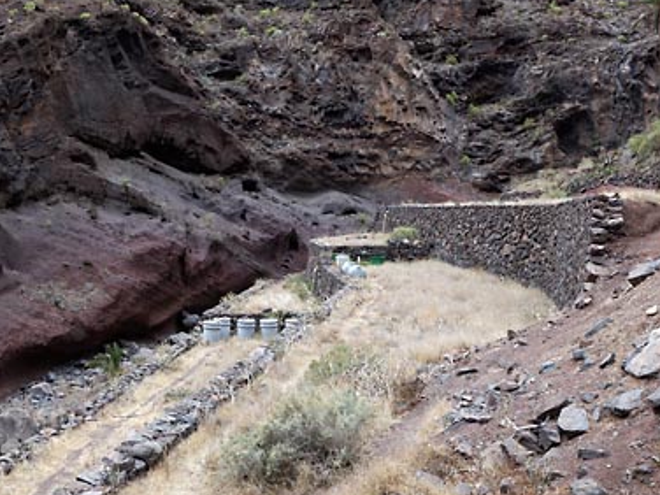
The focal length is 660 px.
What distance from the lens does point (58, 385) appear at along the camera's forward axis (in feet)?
73.7

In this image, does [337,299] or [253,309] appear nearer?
[337,299]

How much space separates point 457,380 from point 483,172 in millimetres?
37128

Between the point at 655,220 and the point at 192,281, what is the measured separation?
21222mm

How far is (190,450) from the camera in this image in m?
8.60

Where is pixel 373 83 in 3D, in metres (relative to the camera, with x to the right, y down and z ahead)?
(2.87, -11.18, 44.89)

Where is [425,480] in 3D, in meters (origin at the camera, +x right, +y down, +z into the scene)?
(0.84, 2.06, 5.99)

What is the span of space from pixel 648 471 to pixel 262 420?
182 inches

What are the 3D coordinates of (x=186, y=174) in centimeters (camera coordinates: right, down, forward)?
(-789, -401, 3565)

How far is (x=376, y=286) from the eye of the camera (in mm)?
18552

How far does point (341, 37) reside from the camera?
45.8m

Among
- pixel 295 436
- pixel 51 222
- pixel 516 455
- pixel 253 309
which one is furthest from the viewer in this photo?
pixel 51 222

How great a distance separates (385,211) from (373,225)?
355 cm

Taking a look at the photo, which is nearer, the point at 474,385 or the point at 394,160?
the point at 474,385

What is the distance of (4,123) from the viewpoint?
1070 inches

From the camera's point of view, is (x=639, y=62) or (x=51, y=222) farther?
(x=639, y=62)

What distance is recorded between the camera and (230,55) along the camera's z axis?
44112mm

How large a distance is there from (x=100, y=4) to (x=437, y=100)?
944 inches

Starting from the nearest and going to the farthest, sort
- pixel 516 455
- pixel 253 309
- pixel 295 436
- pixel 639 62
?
pixel 516 455, pixel 295 436, pixel 253 309, pixel 639 62

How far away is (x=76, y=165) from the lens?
1134 inches

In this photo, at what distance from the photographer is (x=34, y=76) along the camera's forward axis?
28.3m

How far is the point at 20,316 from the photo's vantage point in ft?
74.8

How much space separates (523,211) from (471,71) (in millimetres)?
34125
